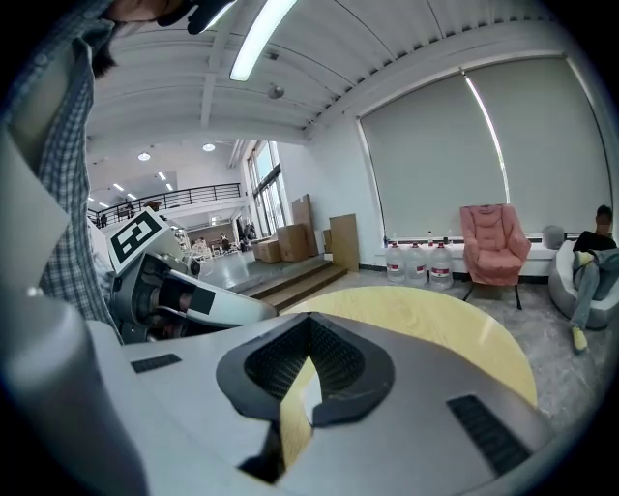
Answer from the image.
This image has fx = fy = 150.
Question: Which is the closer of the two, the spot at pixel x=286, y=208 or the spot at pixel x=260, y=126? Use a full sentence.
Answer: From the camera's viewpoint, the closer of the spot at pixel x=286, y=208 and the spot at pixel x=260, y=126 is the spot at pixel x=260, y=126.

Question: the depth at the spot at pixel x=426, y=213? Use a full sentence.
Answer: The depth of the spot at pixel x=426, y=213 is 1.54 m.

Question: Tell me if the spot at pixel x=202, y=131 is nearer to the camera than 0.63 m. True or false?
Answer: false

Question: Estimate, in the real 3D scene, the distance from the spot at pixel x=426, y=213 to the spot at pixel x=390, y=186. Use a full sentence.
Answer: A straight line from the spot at pixel x=426, y=213 to the spot at pixel x=390, y=186 would be 0.62 m long.

